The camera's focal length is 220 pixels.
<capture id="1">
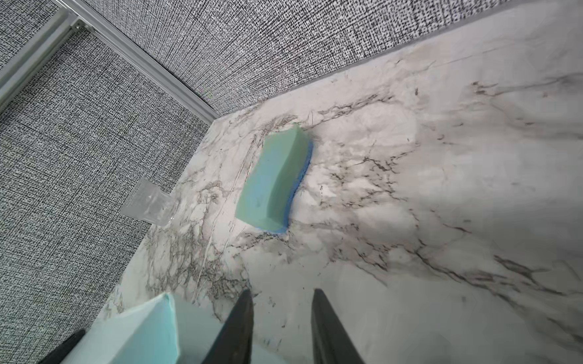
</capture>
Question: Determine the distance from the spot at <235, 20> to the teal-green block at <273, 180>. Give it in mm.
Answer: 305

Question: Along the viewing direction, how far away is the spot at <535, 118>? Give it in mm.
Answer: 134

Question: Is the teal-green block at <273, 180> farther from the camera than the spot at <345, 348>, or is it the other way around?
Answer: teal-green block at <273, 180>

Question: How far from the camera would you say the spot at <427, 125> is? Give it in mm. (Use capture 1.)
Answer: 177

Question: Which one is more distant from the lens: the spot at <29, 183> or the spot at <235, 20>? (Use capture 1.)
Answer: spot at <29, 183>

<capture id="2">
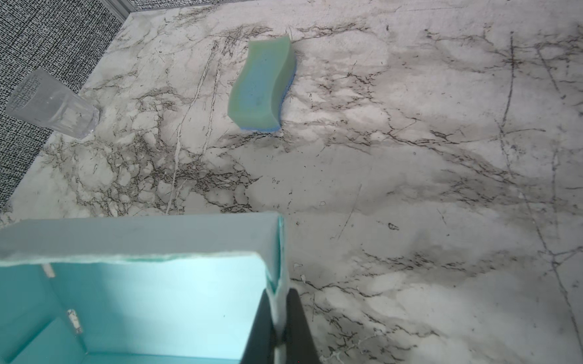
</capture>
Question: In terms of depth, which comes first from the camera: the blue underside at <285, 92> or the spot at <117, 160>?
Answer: blue underside at <285, 92>

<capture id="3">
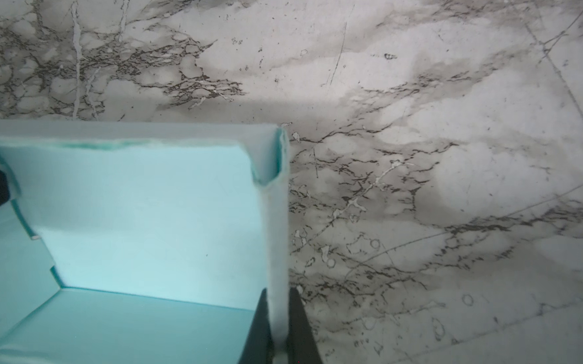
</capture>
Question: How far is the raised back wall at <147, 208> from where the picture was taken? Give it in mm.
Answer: 113

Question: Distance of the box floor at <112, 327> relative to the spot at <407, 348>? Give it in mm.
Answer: 160

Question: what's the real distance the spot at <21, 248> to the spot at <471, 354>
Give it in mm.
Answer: 248

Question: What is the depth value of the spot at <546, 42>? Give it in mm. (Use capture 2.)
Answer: 206

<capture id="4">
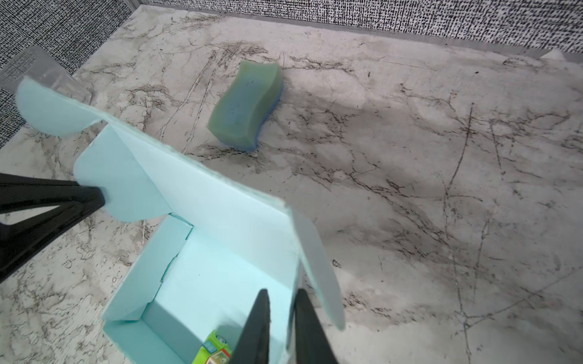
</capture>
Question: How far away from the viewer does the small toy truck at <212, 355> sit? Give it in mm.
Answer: 171

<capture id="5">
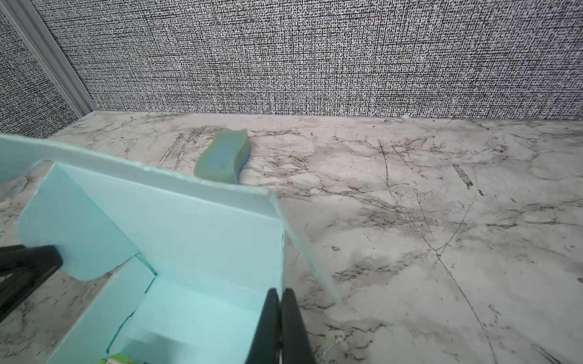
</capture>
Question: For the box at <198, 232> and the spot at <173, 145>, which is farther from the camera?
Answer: spot at <173, 145>

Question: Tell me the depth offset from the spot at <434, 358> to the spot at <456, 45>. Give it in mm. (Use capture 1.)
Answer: 79

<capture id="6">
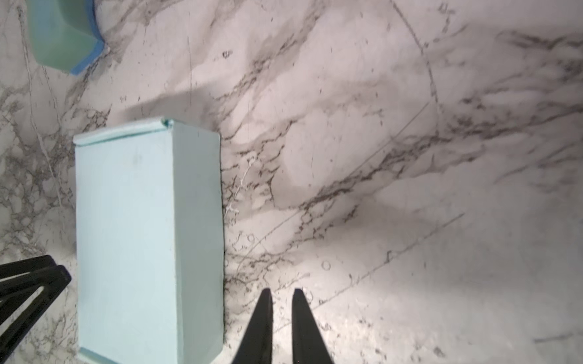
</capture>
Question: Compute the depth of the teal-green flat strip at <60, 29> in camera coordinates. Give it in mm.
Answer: 187

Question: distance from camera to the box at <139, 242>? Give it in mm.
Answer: 137

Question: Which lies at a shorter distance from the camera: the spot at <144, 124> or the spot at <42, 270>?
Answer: spot at <144, 124>

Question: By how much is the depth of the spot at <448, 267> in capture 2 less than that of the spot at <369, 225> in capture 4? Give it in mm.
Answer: 38

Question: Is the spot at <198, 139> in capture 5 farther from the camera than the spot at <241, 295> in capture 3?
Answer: Yep.

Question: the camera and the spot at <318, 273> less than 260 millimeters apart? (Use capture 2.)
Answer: Yep.

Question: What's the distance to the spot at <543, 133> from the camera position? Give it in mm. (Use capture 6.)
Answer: 101

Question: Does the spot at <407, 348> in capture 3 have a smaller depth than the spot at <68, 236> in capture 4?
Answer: Yep.

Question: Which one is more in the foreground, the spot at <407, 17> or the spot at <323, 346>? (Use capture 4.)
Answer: spot at <323, 346>

